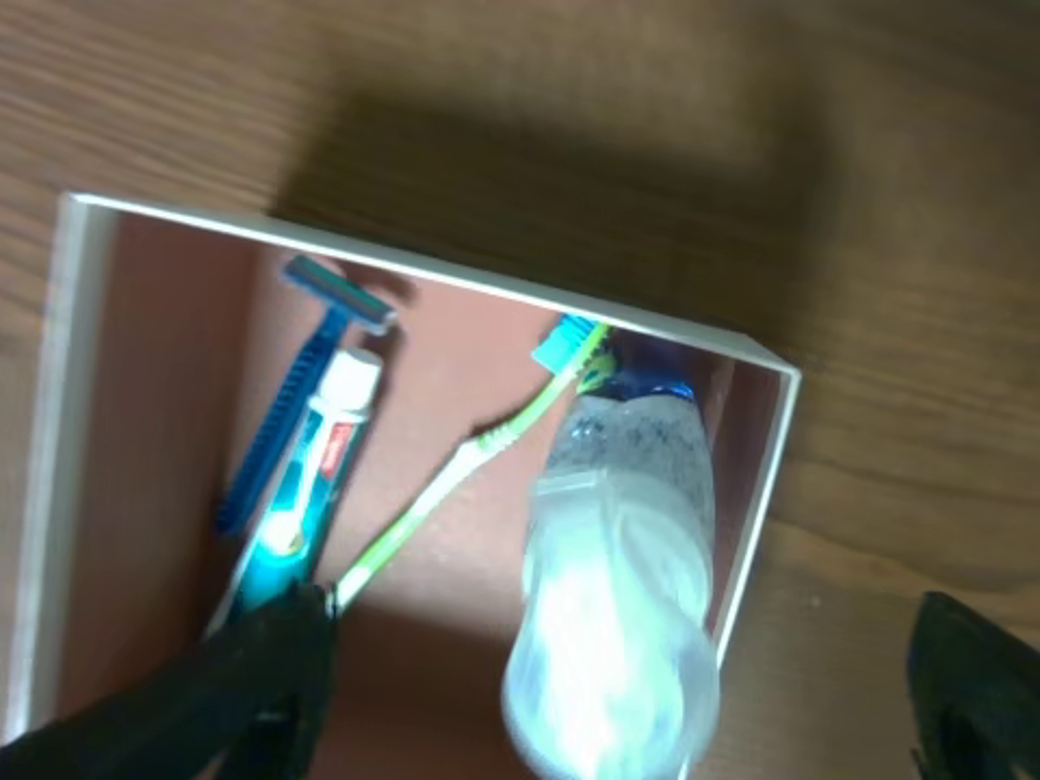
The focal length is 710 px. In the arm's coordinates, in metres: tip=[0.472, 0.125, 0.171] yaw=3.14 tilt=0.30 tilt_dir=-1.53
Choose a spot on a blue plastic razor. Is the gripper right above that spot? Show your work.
Blue plastic razor: at (356, 306)
Where the gripper would land: (626, 417)
Error right in the image ≈ -0.095 m
Error up in the image ≈ 0.042 m
Image right, in the arm's axes = (cos(yaw), sin(yaw)) = (cos(3.14), sin(3.14)) = (-1.000, 0.002)
Image up, in the arm's axes = (-sin(yaw), cos(yaw)) = (-0.002, -1.000)
Move = error right × image right + error up × image up = -0.095 × (-1.000, 0.002) + 0.042 × (-0.002, -1.000) = (0.095, -0.042) m
New position = tip + move = (0.472, 0.125) + (0.095, -0.042) = (0.567, 0.083) m
Length of the move = √(0.095² + (-0.042)²) = 0.104 m
Lined up (within 0.02 m)? 0.104 ≥ 0.02, so no
